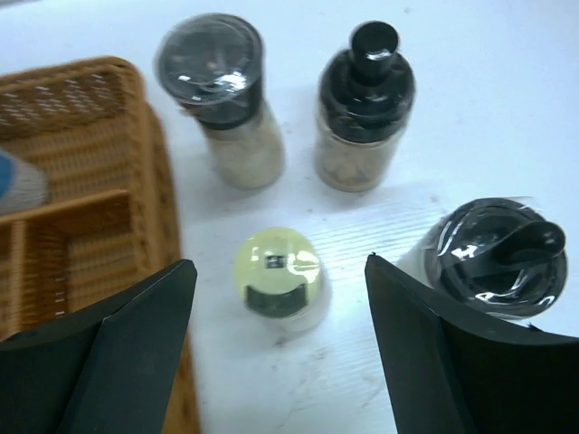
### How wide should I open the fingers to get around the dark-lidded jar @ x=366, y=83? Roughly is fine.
Maybe 55 millimeters.

